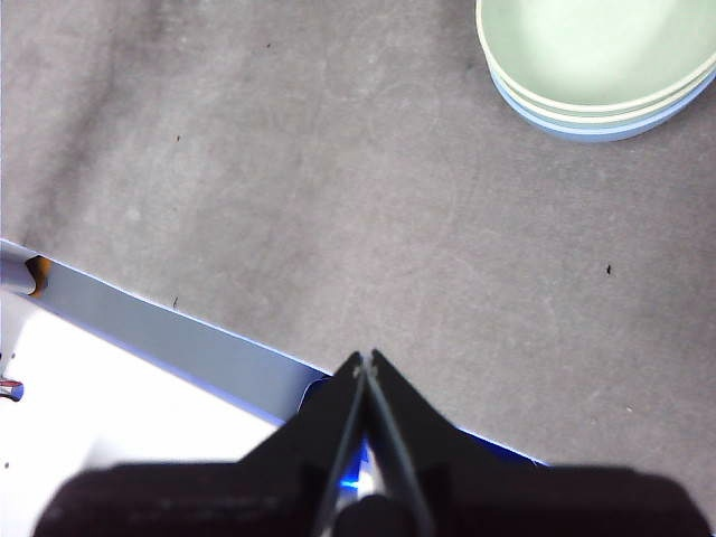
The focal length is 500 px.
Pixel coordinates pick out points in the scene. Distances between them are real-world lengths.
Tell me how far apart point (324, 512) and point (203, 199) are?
41.8 cm

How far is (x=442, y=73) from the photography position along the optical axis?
39.2cm

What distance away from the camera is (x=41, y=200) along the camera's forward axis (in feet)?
1.757

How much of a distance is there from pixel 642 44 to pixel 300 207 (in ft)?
0.878

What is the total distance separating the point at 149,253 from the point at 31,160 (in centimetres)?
21.5

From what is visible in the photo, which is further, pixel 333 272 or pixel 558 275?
pixel 333 272

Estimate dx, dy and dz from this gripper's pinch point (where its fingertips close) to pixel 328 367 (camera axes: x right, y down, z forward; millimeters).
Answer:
(-29, 50, 248)

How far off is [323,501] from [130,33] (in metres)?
0.589

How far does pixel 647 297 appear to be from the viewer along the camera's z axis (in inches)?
12.20

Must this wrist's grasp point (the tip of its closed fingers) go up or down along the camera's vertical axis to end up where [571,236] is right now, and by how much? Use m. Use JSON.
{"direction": "up", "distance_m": 0.046}

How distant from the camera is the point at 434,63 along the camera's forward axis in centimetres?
39.6

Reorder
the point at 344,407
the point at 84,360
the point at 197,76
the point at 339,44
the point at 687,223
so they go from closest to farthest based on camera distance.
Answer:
1. the point at 344,407
2. the point at 687,223
3. the point at 339,44
4. the point at 197,76
5. the point at 84,360

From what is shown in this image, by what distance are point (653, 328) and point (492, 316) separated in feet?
0.312

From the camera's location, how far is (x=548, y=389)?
0.321 metres

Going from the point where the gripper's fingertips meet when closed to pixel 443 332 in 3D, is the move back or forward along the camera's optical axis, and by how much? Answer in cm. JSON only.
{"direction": "forward", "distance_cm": 22.0}

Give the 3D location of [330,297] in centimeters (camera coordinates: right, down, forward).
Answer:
(-2.8, 2.3, 39.1)

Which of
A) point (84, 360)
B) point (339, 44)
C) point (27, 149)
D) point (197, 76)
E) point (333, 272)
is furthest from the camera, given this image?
point (27, 149)

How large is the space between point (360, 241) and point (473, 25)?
18.7cm

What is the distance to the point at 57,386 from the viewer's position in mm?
529

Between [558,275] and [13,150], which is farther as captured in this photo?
[13,150]

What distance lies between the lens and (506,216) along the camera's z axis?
1.157 ft

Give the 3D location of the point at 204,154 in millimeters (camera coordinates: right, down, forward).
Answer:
(-149, -103, 464)

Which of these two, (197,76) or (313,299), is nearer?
(313,299)

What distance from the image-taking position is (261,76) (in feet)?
1.497

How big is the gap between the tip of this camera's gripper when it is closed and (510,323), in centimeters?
22.6

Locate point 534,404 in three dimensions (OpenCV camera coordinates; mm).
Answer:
(107, 88, 323)

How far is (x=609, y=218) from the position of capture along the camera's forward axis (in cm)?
32.7
